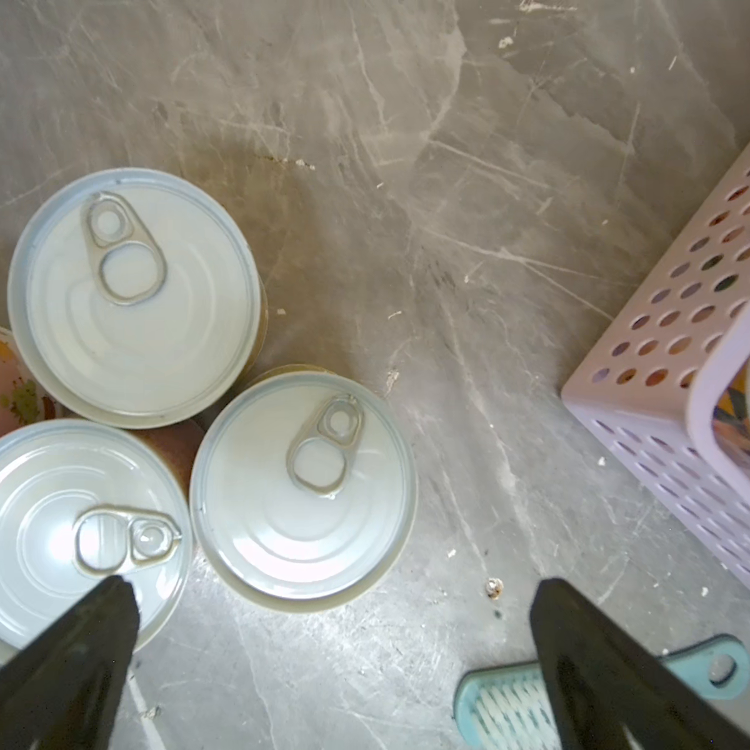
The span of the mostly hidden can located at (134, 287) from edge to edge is 7.4 centimeters.
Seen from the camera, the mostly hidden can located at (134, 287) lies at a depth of 13.2 centimeters.
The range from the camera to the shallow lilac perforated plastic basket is 16.6 centimeters.
